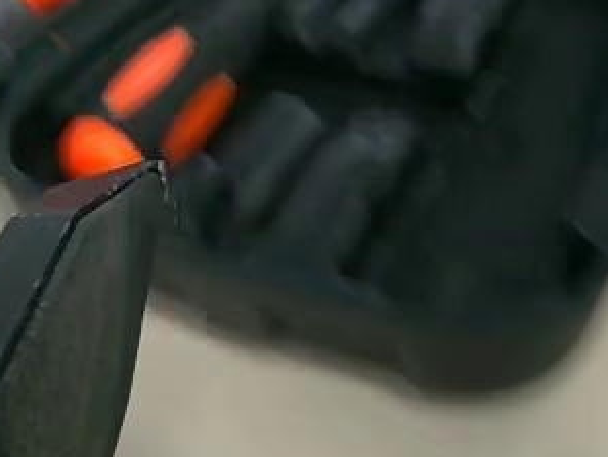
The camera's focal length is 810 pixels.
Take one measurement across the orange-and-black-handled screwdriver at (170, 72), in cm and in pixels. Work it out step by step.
Real span ~ 2.9 cm
Edge pixels: (143, 45), (220, 121)
Span in the image = sqrt((220 - 143)**2 + (121 - 45)**2) = 108 px
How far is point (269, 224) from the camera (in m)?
0.170
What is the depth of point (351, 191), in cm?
16.9
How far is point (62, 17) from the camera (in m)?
0.216
